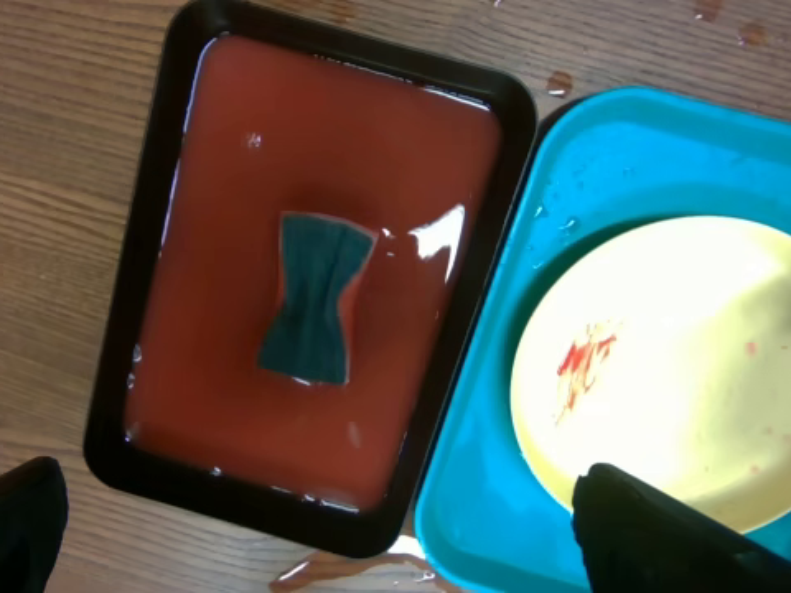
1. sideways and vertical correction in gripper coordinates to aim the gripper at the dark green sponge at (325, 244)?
right: 0.2 cm, down: 2.8 cm
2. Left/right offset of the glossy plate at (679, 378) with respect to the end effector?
right: 20.8 cm
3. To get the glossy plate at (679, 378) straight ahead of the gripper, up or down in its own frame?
down
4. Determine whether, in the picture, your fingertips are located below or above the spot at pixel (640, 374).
below
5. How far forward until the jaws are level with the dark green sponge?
around 19.8 cm
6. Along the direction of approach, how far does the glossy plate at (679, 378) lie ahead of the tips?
around 18.6 cm
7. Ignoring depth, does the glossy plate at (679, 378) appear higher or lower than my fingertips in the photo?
higher
